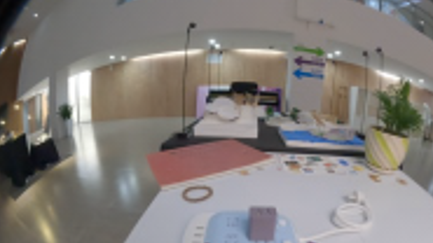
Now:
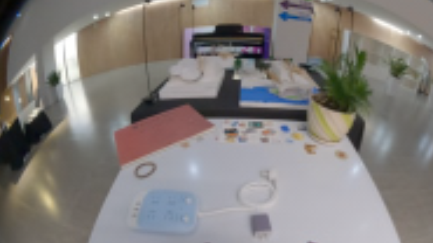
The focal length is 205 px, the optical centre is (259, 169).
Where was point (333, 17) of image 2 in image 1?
[340, 74]
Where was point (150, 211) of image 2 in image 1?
[228, 235]
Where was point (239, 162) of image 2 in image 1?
[316, 189]
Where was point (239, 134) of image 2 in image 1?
[302, 166]
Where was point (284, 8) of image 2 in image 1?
[298, 65]
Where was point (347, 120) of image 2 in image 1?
[405, 145]
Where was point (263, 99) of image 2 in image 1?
[309, 139]
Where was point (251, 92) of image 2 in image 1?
[294, 134]
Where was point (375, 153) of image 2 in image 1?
hidden
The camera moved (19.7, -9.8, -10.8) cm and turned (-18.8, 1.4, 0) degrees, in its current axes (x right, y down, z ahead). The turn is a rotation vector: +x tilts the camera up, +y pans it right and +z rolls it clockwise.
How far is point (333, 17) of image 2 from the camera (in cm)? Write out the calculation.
Same point in image 1: (340, 74)
Lens distortion: too large to triangulate
Estimated depth ≈ 434.2 cm
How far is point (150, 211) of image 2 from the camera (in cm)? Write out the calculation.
Same point in image 1: (228, 235)
Lens distortion: too large to triangulate
Estimated depth ≈ 42.0 cm
